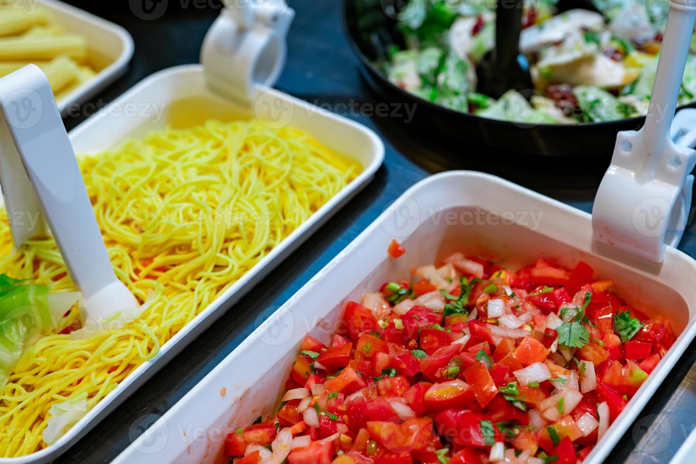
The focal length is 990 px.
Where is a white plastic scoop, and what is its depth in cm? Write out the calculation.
Location: (48, 187)
Endpoints: (1, 77), (106, 317)
Size in the image = √((106 − 1)² + (317 − 77)²) = 262 px
Physical size ≈ 14.0 cm
Distance = focal length × physical size / size in the image = 990 × 14.0 / 262 = 52.9 cm
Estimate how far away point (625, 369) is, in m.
0.525
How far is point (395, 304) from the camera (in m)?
0.603
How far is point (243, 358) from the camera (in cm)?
53.4
